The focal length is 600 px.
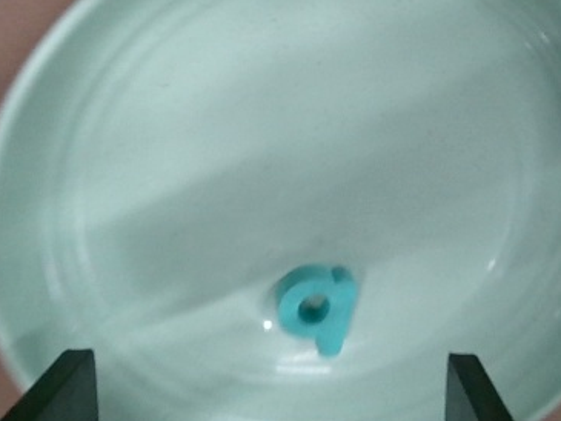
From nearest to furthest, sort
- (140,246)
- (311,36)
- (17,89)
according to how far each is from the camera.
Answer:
(17,89)
(311,36)
(140,246)

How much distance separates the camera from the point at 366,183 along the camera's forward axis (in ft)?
0.600

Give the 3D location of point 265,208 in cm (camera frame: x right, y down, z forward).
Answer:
(-0.4, -0.1, 18.2)

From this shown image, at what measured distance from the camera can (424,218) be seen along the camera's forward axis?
0.630 feet

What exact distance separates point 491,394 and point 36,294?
0.395 feet

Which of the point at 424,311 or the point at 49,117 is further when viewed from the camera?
the point at 424,311

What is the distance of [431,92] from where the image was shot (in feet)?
0.561

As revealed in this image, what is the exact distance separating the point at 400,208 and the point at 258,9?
0.253 feet

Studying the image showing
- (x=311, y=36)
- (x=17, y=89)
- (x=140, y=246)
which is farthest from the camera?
(x=140, y=246)

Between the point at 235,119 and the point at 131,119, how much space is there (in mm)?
28

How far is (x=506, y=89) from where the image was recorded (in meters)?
0.173

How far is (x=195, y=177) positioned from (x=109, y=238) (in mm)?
31

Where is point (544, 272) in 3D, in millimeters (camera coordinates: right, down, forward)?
(92, 22, 203)

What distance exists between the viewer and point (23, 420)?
12.5 cm

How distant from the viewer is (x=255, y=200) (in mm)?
181

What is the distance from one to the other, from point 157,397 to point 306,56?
0.393 feet

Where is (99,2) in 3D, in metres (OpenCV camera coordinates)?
(-0.039, -0.045, 0.127)

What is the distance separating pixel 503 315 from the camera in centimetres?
21.2

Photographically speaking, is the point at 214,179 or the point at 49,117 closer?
the point at 49,117

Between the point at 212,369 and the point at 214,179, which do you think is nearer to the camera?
the point at 214,179

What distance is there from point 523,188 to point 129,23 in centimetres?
13.1

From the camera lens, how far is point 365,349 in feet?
0.701

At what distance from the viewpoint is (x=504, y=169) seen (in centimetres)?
18.7
